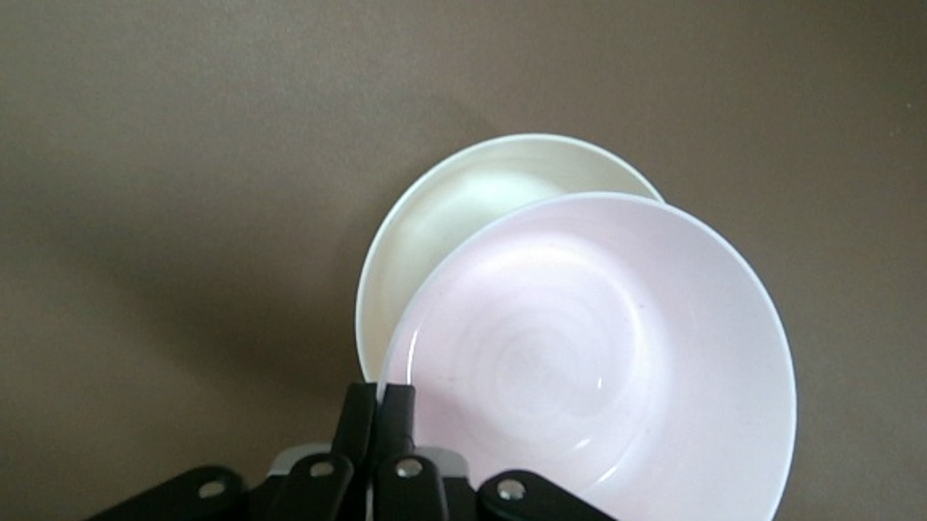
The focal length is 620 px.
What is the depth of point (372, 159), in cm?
23.5
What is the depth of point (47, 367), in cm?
21.8
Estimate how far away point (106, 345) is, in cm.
22.1
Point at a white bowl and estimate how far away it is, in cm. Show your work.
Pixel: (462, 212)
Opposite edges: (356, 303), (602, 149)
Size in pixels = √((602 − 356)² + (303 − 149)²) = 290 px
Physical size ≈ 10.8 cm
Distance from the camera = focal length × physical size ÷ size in pixels = 620 × 10.8 ÷ 290 = 23.1 cm
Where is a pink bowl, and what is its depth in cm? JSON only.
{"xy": [607, 356], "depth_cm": 19.3}
